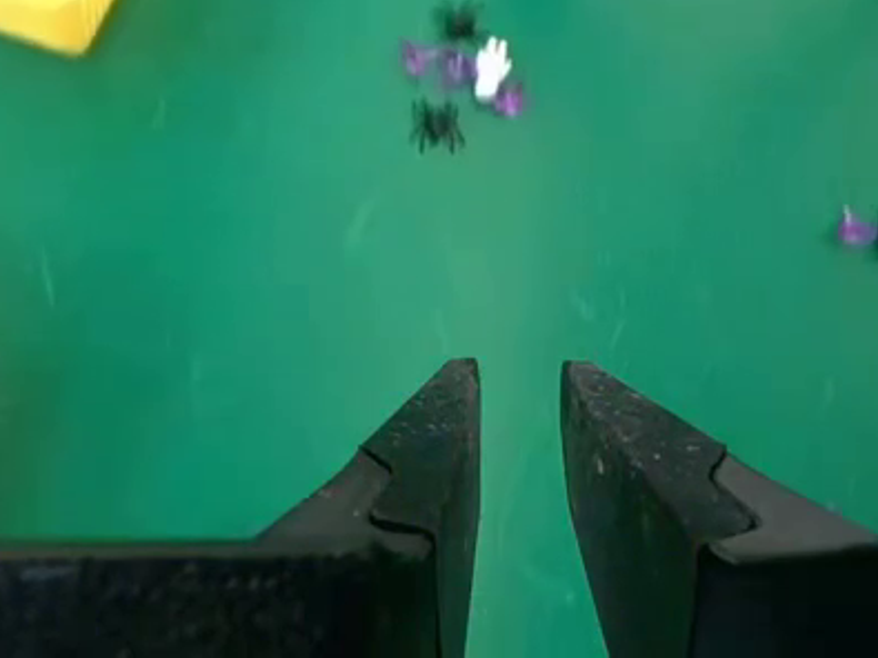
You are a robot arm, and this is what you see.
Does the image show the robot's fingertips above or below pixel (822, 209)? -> Below
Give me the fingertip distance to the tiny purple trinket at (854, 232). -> Approximately 15 inches
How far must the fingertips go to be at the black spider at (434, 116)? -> Approximately 11 inches
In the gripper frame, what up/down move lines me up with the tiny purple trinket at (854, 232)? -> Down by 3 inches
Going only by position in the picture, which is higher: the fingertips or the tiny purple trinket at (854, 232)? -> The tiny purple trinket at (854, 232)
